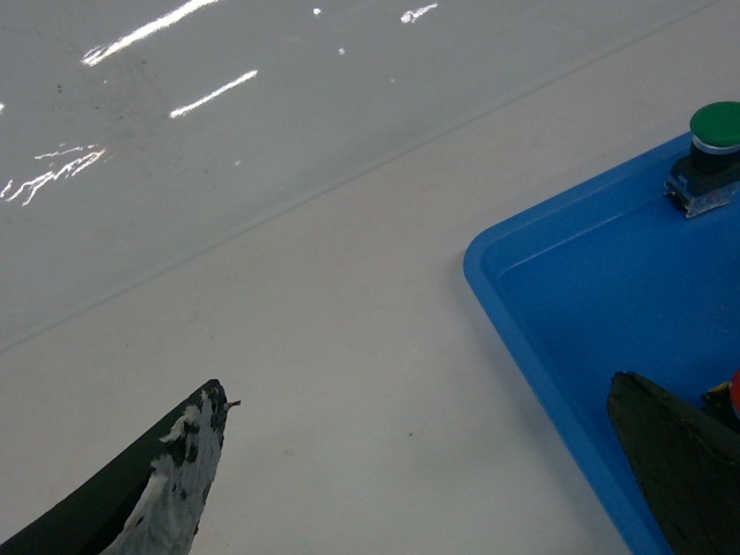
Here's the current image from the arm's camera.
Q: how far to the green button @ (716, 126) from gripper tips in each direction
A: right 7.9 inches; up 0.4 inches; forward 8.8 inches
